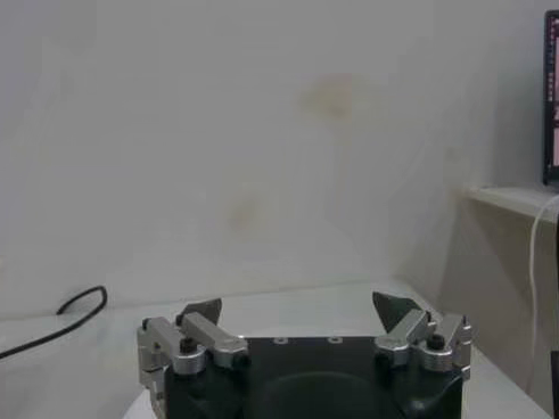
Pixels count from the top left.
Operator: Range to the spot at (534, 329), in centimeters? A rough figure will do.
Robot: ~47 cm.
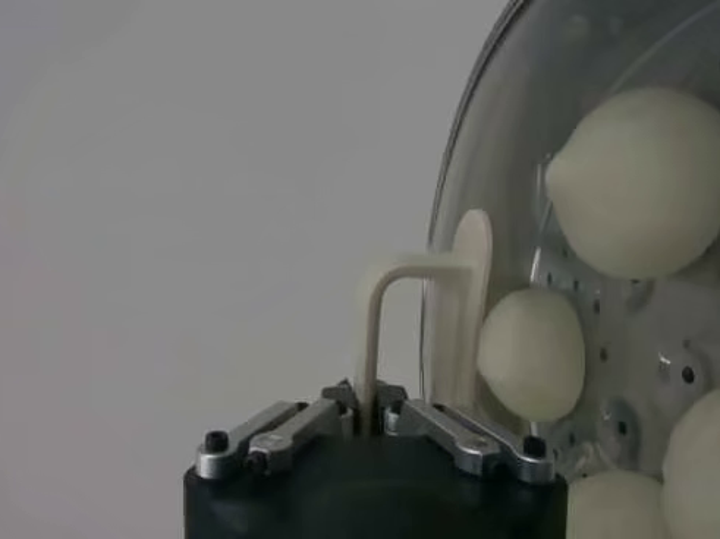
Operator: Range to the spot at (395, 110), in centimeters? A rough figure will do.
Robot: ~50 cm.
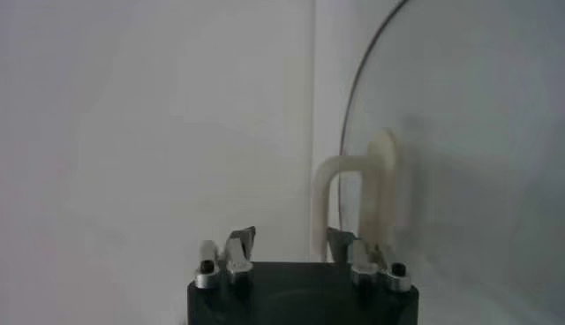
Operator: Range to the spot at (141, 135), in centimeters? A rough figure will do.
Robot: ~44 cm.
